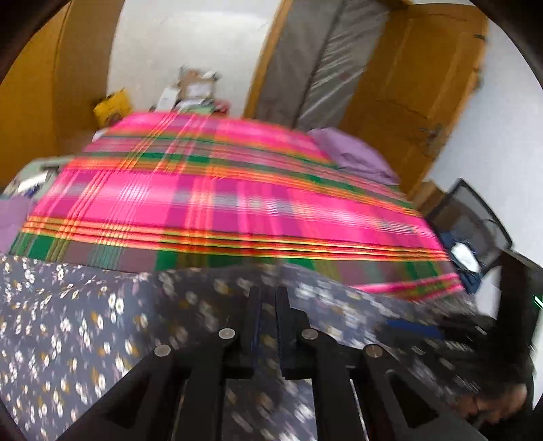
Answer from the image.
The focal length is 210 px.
Please tell me the depth of the spot at <273, 216> as seen from the camera.
9.9 inches
How much farther away does the spot at <269, 80> sit than the spot at <279, 281>?
41.0 inches
I'd like the distance from the camera to the spot at <287, 396>.
4.6 inches
how far away is the spot at <205, 140> from the camera in this shot
13.8 inches
Is the spot at <292, 257> farther from the camera than the spot at <431, 290>, or is it the other way around?
the spot at <431, 290>
How far does the spot at <287, 396> sit from the spot at <273, 216>?
7.6 inches
